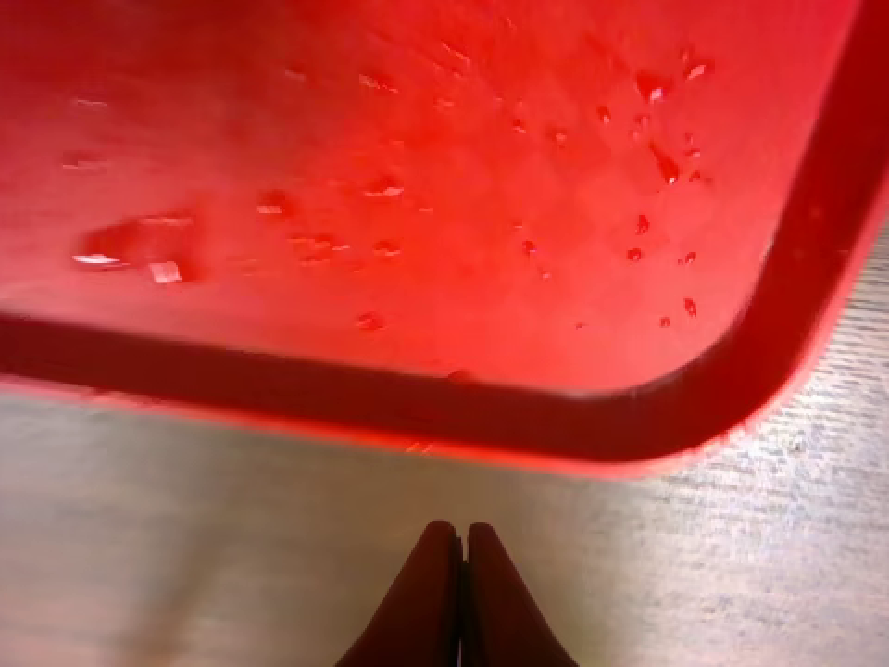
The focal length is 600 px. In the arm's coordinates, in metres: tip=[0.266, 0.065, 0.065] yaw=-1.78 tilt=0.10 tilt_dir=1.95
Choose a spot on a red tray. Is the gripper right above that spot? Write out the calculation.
Red tray: at (469, 228)
Where the gripper would land: (482, 327)
Offset right in the image: about -0.004 m
Offset up in the image: about 0.028 m
Image right, in the arm's axes = (cos(yaw), sin(yaw)) = (cos(-1.78), sin(-1.78)) = (-0.208, -0.978)
Image up, in the arm's axes = (-sin(yaw), cos(yaw)) = (0.978, -0.208)
Move = offset right * image right + offset up * image up = -0.004 * (-0.208, -0.978) + 0.028 * (0.978, -0.208) = (0.028, -0.002) m
New position = tip + move = (0.266, 0.065) + (0.028, -0.002) = (0.294, 0.063) m
Distance to move = sqrt(0.028^2 + (-0.002)^2) = 0.028 m
Lined up (within 0.02 m)? 0.028 >= 0.02, so no
